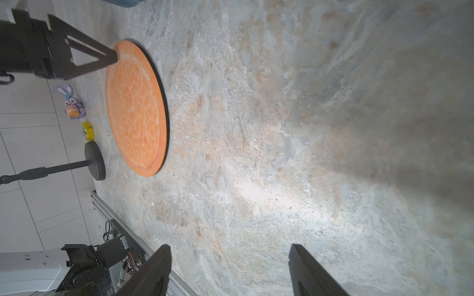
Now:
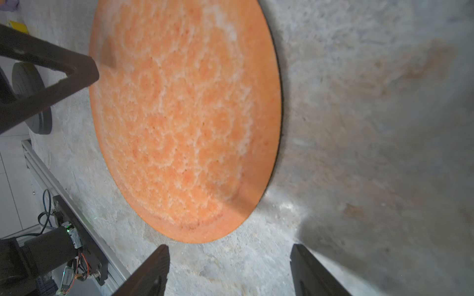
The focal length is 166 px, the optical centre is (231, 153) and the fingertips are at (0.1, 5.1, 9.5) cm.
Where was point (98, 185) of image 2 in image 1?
[131, 199]
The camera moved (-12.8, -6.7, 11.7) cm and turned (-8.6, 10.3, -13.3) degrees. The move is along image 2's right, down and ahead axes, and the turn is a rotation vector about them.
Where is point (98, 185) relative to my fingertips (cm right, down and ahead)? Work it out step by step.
Same point in image 1: (131, 199)
Lens distortion: small, but non-square pixels can throw off triangulation
Depth ≈ 25.3 cm
Right of the camera ≈ -20.3 cm
Down from the camera ≈ 4.6 cm
From the fingertips = (right, down, depth) − fingertips = (-20.3, 4.6, 25.3) − (0.1, 5.1, 9.5) = (-20.4, -0.5, 15.8) cm
Is that point where the fingertips would close? no
